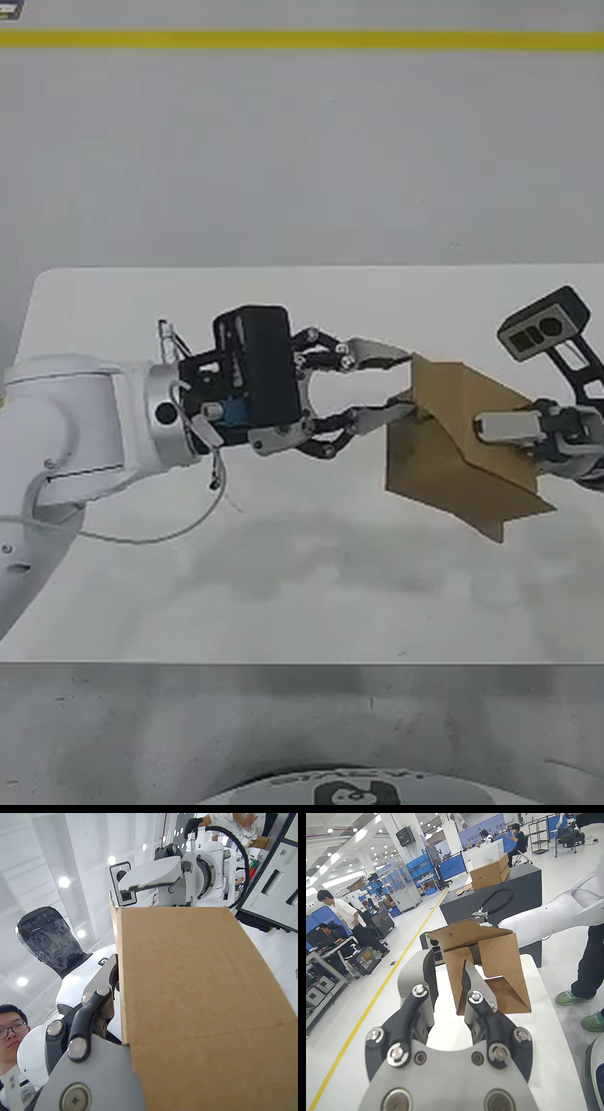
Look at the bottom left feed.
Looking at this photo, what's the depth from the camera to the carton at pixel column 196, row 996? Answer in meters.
about 0.07 meters
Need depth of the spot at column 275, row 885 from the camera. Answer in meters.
about 0.66 meters
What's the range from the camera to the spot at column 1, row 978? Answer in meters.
about 2.90 meters
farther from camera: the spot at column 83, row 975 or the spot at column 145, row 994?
the spot at column 83, row 975
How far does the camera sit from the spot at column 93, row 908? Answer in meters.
about 4.20 meters
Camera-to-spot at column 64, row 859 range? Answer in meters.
about 3.24 meters
